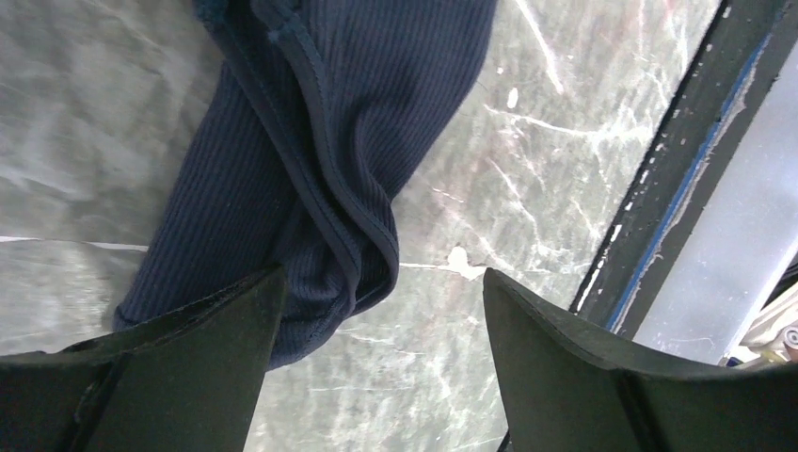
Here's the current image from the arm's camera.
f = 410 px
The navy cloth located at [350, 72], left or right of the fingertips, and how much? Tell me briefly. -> 0.4 in left or so.
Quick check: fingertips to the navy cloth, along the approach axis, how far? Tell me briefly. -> 1.6 in ahead.
